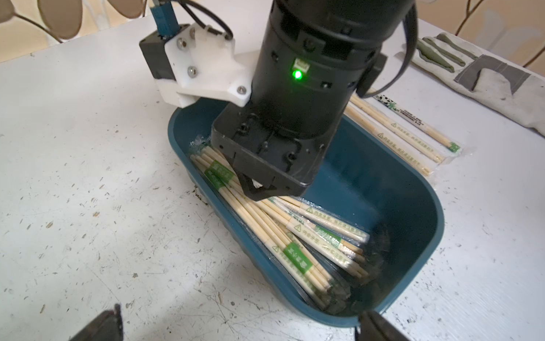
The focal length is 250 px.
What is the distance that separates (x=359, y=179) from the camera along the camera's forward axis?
282mm

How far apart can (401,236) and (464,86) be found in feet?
1.013

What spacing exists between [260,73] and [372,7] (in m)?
0.059

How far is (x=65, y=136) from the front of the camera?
28.4 cm

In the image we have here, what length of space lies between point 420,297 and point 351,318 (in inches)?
4.56

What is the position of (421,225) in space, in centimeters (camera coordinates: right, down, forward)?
(12.6, 4.5, 22.9)

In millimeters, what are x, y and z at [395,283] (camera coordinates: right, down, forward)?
(85, 75, 182)

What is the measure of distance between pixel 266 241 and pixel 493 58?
0.513 metres

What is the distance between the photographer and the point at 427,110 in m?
0.399

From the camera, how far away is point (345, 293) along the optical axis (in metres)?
0.222

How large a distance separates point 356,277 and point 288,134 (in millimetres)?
154

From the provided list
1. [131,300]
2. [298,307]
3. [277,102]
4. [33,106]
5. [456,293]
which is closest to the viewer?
[277,102]

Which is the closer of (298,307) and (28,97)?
(298,307)

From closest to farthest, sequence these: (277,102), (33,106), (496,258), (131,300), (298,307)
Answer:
(277,102), (298,307), (131,300), (496,258), (33,106)

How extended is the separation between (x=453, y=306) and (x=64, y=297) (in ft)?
1.147

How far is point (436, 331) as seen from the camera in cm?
22.6

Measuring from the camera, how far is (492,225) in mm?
297

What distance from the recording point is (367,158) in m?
0.267

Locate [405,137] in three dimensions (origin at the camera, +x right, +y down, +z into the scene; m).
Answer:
(0.173, -0.039, 0.357)

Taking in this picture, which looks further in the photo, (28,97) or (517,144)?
(517,144)

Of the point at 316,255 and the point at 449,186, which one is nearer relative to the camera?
the point at 316,255

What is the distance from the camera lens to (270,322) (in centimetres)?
20.7

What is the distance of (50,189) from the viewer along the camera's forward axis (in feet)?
0.794
